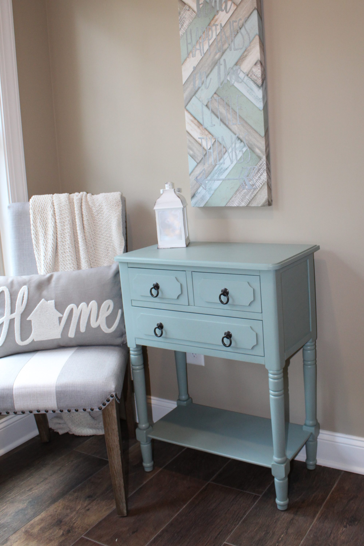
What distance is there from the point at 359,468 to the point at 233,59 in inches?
61.8

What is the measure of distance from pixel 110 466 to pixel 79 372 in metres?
0.33

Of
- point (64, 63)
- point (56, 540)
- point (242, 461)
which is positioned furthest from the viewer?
point (64, 63)

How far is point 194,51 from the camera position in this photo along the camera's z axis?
1.76 meters

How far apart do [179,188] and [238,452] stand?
38.4 inches

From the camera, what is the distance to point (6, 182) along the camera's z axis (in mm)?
2061

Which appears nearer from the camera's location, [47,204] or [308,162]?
[308,162]

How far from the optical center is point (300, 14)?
5.09 ft

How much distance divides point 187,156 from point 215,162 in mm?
160

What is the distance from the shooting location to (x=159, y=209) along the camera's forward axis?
174 cm

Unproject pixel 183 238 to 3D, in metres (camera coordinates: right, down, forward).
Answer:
(0.00, -0.13, 1.75)

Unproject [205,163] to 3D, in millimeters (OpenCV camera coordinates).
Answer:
(91, -432, 1809)

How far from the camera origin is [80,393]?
151 centimetres

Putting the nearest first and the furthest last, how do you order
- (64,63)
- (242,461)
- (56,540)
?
(56,540) → (242,461) → (64,63)

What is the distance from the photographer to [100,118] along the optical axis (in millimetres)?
2113

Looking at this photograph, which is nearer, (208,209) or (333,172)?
(333,172)

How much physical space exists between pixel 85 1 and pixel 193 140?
0.87m

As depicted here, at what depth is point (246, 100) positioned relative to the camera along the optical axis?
1.67m

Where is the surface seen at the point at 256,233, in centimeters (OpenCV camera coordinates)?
(29, -15, 178)

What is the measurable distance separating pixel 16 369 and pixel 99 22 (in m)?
1.51

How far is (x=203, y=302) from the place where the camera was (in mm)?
1508

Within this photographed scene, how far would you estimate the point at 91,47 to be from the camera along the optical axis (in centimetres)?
207

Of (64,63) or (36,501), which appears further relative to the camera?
(64,63)
